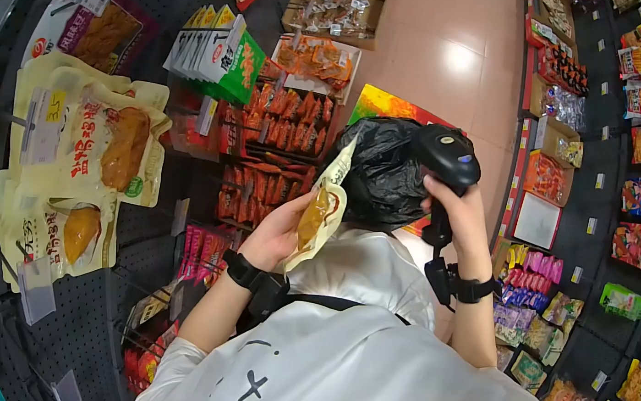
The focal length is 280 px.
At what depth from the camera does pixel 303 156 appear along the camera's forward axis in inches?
40.39

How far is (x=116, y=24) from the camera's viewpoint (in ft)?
0.926

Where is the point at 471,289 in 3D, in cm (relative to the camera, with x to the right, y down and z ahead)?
(19.1, 11.3, 30.8)

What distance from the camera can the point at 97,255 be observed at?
1.135 feet

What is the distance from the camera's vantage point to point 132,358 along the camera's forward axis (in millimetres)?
498

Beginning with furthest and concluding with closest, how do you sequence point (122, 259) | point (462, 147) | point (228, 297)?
point (122, 259) → point (228, 297) → point (462, 147)

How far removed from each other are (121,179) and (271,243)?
0.732 ft

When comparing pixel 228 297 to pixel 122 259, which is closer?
pixel 228 297

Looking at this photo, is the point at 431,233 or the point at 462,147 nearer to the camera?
the point at 462,147

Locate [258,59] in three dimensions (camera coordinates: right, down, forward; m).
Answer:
(-0.159, -0.357, 0.639)

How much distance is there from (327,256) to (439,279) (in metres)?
0.185

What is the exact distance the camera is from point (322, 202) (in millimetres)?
332

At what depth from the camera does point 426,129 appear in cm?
31.7

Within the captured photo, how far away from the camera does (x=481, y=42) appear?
49.38 inches

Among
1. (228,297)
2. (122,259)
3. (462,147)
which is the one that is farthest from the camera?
(122,259)

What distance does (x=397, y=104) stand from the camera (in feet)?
2.168

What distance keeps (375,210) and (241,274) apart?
1.169 feet

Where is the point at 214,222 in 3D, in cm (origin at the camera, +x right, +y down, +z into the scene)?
(-43.3, 8.5, 109.3)

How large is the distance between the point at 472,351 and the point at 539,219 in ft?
3.899

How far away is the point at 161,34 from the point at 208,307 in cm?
52.1

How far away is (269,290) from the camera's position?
0.366 m

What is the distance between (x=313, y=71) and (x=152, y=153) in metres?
0.958
